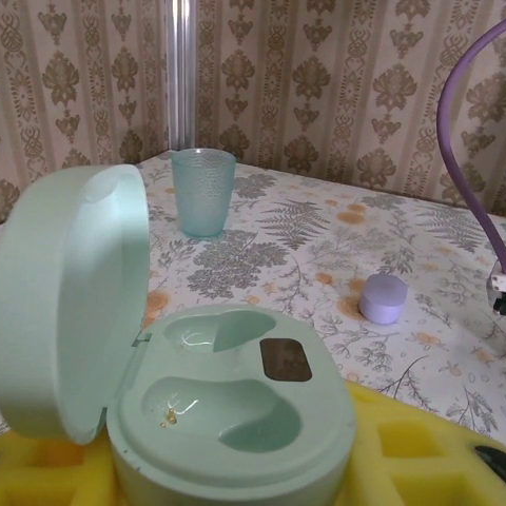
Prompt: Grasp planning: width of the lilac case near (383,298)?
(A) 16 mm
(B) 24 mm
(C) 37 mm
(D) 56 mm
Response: C

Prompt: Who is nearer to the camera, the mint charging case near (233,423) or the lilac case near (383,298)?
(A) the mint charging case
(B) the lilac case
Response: A

